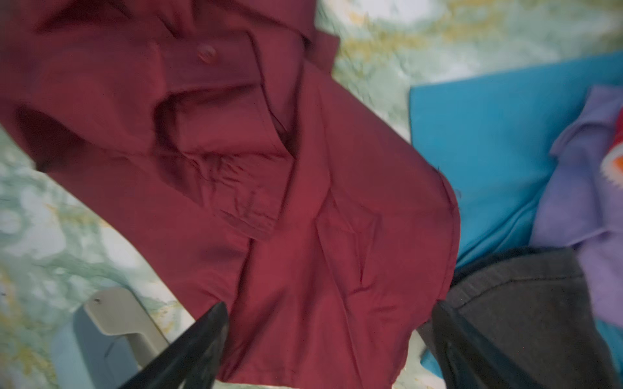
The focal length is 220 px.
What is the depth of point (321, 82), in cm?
15.9
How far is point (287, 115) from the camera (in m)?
0.156
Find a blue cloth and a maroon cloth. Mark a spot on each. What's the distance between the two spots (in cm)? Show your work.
Blue cloth: pixel (489, 135), depth ~ 16.5 cm
Maroon cloth: pixel (269, 169), depth ~ 17.1 cm
Offset across the image ~ 16.9 cm
Depth offset = 17.1 - 16.5 = 0.6 cm
Straight-line distance = sqrt(offset across the image**2 + depth offset**2) = sqrt(16.9**2 + 0.6**2) = 16.9 cm
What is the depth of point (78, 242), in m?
0.231
